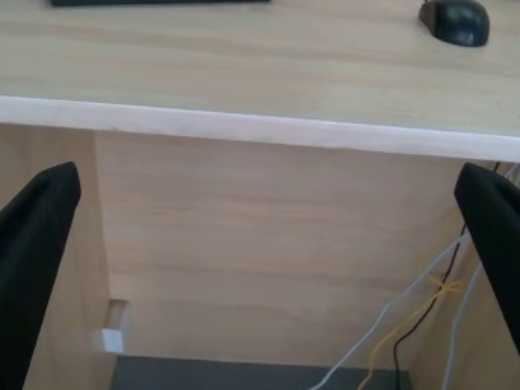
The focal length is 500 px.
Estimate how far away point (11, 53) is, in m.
0.33
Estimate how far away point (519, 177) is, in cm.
83.1
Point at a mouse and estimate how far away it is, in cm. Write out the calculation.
Pixel: (455, 20)
Endpoints: (422, 21), (489, 21)
Span in the image = 489 - 422 = 67 px
Real span: about 5.8 cm
Depth = focal length * real span / span in the image = 500 * 5.8 / 67 = 43.3 cm
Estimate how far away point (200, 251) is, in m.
1.00
